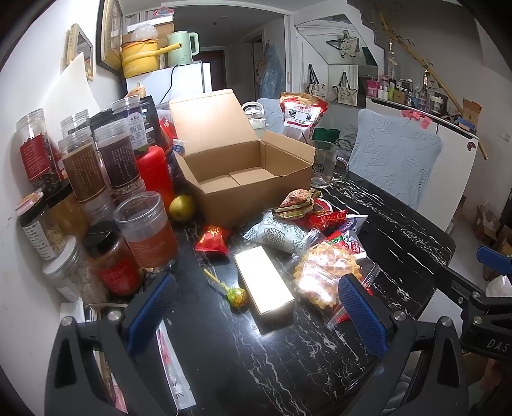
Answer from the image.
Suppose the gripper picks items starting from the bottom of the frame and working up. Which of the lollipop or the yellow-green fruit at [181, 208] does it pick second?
The yellow-green fruit
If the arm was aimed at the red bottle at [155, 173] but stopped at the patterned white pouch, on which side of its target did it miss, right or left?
Right
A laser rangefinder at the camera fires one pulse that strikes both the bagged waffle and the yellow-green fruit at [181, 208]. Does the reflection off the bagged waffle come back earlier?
Yes
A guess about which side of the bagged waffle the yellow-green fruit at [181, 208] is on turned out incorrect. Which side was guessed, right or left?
Right
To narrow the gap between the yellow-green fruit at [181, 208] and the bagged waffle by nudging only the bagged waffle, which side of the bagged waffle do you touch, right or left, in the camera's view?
Right
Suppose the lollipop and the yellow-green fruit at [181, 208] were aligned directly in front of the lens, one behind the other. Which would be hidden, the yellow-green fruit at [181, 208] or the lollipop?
The yellow-green fruit
